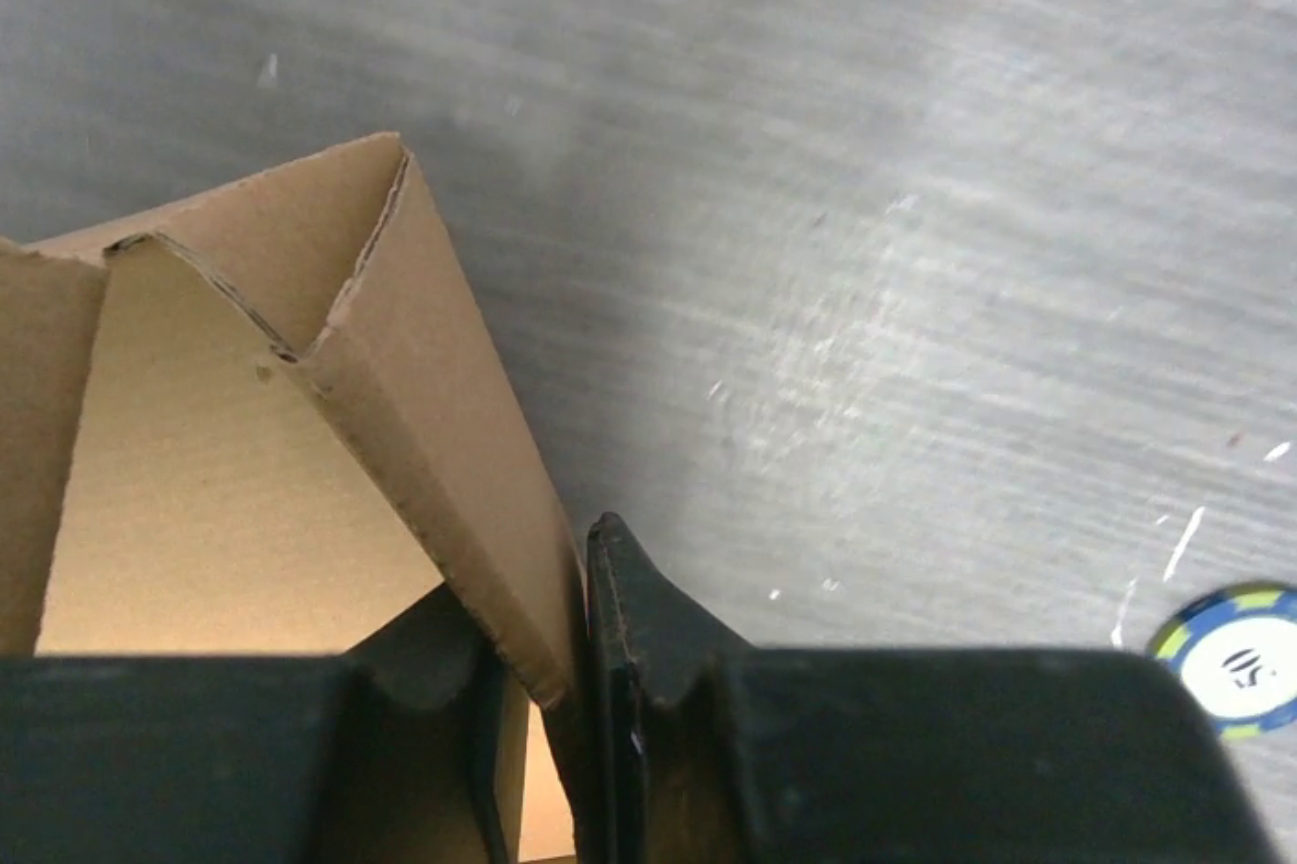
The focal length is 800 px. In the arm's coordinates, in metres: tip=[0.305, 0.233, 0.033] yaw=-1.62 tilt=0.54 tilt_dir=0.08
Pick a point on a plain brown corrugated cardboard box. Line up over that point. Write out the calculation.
Plain brown corrugated cardboard box: pixel (307, 465)
Where the gripper would land: (569, 481)
Offset right in the image: about -0.050 m
Offset up in the image: about 0.010 m
Image right, in the arm's axes = (cos(yaw), sin(yaw)) = (cos(-1.62), sin(-1.62)) = (-0.049, -0.999)
Image up, in the arm's axes = (-sin(yaw), cos(yaw)) = (0.999, -0.049)
Move = offset right * image right + offset up * image up = -0.050 * (-0.049, -0.999) + 0.010 * (0.999, -0.049) = (0.012, 0.049) m
Target = tip + move = (0.305, 0.233) + (0.012, 0.049) = (0.317, 0.282) m
Length of the move = sqrt(0.012^2 + 0.049^2) = 0.050 m
Already lined up (within 0.02 m)? 0.050 >= 0.02, so no
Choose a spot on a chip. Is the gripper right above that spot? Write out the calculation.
Chip: pixel (1252, 644)
Where the gripper would land: (569, 481)
Offset right in the image: about 0.150 m
Offset up in the image: about -0.034 m
Image right, in the arm's axes = (cos(yaw), sin(yaw)) = (cos(-1.62), sin(-1.62)) = (-0.049, -0.999)
Image up, in the arm's axes = (-sin(yaw), cos(yaw)) = (0.999, -0.049)
Move = offset right * image right + offset up * image up = 0.150 * (-0.049, -0.999) + (-0.034) * (0.999, -0.049) = (-0.041, -0.148) m
Target = tip + move = (0.305, 0.233) + (-0.041, -0.148) = (0.264, 0.085) m
Length of the move = sqrt((-0.041)^2 + (-0.148)^2) = 0.154 m
Lined up (within 0.02 m)? 0.154 >= 0.02, so no
